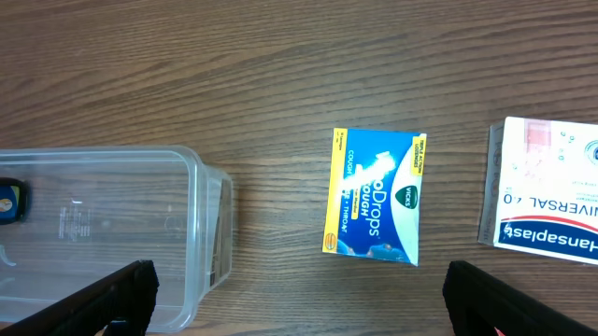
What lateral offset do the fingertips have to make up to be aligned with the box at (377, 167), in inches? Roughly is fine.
Right: 3 inches.
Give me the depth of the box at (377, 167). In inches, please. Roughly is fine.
10 inches.
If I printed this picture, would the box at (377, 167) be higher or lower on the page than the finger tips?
Higher.
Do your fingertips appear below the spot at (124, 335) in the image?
No.
